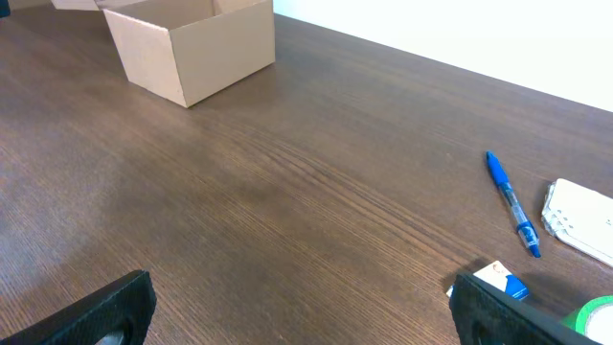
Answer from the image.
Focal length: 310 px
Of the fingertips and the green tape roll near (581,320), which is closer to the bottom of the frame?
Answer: the green tape roll near (581,320)
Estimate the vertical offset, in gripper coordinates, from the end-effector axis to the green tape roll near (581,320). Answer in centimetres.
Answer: down 8.8 centimetres
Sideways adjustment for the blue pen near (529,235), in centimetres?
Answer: right 20.4 centimetres
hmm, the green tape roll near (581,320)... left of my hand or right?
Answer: right
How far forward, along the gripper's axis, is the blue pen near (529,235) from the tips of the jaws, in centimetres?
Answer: 16.1 centimetres
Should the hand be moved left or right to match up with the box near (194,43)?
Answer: left
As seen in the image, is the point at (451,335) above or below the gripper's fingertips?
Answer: below
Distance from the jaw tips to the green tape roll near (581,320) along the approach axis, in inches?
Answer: 2.4 inches
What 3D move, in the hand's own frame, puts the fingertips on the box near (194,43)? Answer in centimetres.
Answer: left 13.9 centimetres; up 5.6 centimetres; forward 34.5 centimetres
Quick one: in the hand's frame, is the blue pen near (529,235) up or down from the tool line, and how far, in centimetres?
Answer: down 9.8 centimetres
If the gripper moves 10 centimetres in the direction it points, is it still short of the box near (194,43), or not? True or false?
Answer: true
